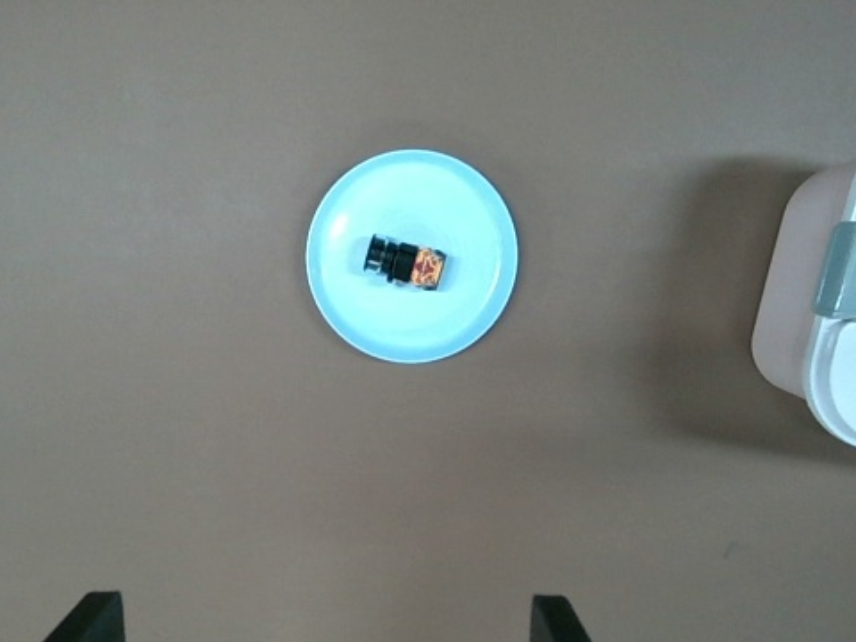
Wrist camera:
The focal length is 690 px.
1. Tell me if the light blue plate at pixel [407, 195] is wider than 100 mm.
Yes
